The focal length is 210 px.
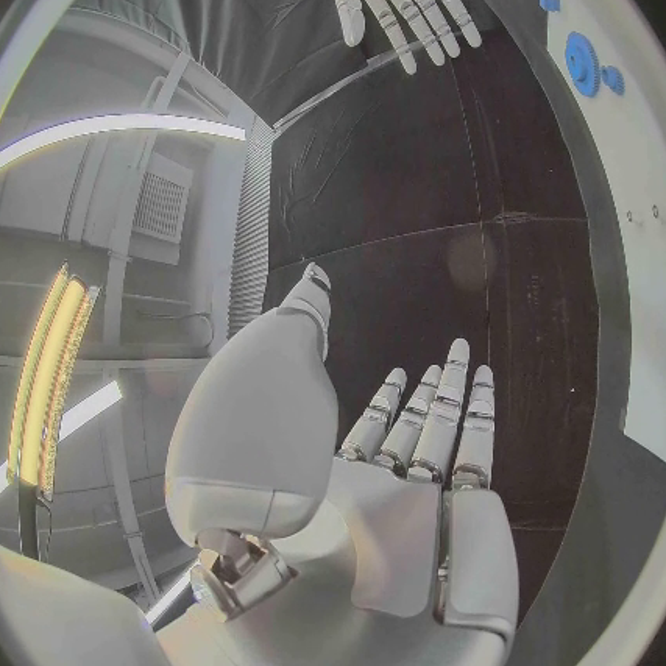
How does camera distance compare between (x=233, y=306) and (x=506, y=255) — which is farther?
(x=233, y=306)

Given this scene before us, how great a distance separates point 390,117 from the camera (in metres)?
0.708

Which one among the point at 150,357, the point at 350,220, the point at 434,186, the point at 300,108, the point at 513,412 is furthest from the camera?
the point at 150,357

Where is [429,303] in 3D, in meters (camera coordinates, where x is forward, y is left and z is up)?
(0.632, -0.310, 0.077)

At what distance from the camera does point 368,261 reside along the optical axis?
0.765 meters

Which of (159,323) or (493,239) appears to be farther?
(159,323)

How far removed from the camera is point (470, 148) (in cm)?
53.2

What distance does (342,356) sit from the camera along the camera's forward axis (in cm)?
82.2

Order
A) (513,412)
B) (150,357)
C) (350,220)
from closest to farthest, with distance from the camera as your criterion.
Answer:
(513,412) < (350,220) < (150,357)

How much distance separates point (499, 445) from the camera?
0.455 meters

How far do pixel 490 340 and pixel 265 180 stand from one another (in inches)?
55.14

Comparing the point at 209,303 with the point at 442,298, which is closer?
the point at 442,298

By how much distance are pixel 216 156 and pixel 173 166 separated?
0.434 m

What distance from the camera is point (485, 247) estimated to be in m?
0.522

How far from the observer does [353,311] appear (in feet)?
2.622

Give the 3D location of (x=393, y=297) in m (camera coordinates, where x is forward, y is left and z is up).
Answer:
(0.705, -0.210, 0.099)

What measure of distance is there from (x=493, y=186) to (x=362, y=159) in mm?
528

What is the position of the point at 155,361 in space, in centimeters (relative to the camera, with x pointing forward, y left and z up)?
(136.7, 147.4, -17.8)

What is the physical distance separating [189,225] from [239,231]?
0.844m

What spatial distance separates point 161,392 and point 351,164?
171.5 cm

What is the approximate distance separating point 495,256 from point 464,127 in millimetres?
412

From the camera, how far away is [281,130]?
1126 mm

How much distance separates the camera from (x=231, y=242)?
1.450 meters
